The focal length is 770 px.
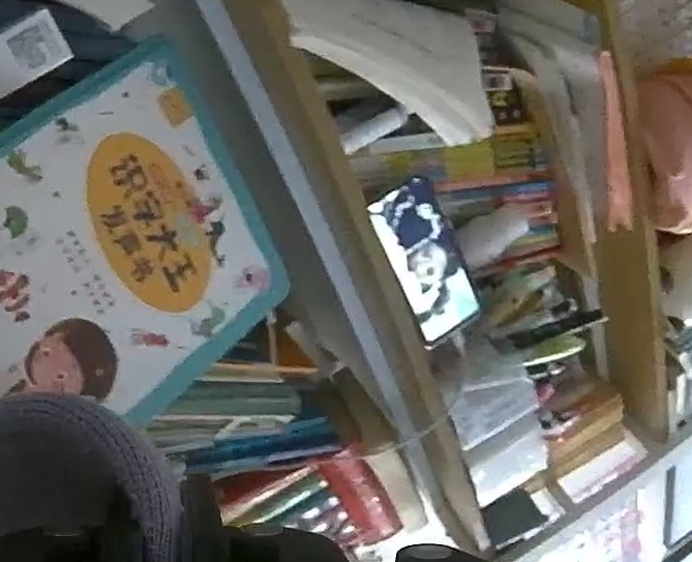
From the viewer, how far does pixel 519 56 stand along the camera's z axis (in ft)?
2.21

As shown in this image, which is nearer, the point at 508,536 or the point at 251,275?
the point at 251,275

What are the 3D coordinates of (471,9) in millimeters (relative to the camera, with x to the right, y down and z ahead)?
(116, -232, 639)

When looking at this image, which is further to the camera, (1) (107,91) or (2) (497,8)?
(2) (497,8)

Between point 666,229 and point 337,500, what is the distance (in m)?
0.47

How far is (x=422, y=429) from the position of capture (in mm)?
806

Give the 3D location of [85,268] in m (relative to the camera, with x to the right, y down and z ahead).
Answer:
(-0.177, -0.009, 0.506)

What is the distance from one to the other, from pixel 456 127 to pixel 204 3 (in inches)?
8.83

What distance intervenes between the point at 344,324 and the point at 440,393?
181mm

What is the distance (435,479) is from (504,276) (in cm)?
26.4

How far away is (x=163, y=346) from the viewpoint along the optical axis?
56.0 centimetres

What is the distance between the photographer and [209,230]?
1.912 ft

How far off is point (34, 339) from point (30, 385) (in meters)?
0.03

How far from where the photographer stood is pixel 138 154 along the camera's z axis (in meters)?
0.53

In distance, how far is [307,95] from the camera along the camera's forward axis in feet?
1.80

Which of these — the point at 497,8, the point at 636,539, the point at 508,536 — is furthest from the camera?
the point at 636,539

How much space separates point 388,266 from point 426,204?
7.5 centimetres

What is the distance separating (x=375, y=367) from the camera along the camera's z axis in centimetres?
84.2

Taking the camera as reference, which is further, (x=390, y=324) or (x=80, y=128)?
(x=390, y=324)

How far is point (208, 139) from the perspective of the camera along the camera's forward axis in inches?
22.70

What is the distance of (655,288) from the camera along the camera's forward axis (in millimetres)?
808

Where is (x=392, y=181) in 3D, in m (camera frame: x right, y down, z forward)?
(0.043, -0.087, 0.684)

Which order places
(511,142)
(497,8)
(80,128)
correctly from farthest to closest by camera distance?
(511,142) → (497,8) → (80,128)
